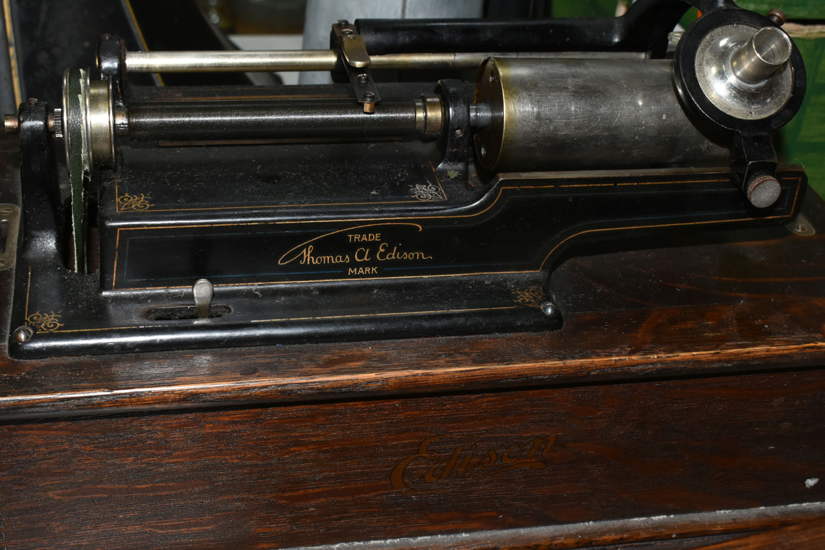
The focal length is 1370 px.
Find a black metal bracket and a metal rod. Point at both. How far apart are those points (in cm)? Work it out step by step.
Black metal bracket: at (742, 131), depth ≈ 54.6 cm
Metal rod: at (331, 61), depth ≈ 61.3 cm
Gap in the image plane ≈ 17.0 cm
Depth gap = 61.3 − 54.6 = 6.7 cm
Distance = √(gap in the image plane² + depth gap²) = √(17.0² + 6.7²) = 18.3 cm
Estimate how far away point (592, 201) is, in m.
0.56
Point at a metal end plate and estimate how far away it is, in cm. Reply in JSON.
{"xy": [730, 83], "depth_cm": 54.1}
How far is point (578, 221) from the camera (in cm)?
56.6
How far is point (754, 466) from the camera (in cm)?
60.7
